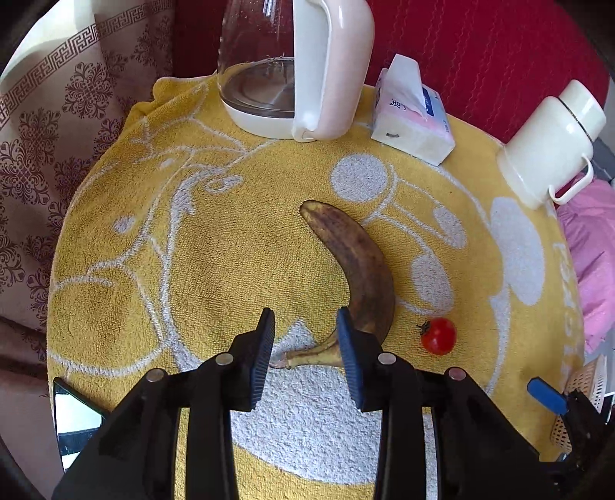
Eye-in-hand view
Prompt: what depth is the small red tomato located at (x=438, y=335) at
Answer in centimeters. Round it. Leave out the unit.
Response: 14

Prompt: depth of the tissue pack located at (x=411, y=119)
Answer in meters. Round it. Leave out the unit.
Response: 0.20

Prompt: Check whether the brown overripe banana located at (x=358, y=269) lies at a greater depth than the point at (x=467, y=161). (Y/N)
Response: N.

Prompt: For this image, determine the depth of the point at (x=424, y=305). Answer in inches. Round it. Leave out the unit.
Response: 7

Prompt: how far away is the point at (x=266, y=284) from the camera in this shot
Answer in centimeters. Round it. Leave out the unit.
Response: 16

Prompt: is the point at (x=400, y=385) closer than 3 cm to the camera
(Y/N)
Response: N.

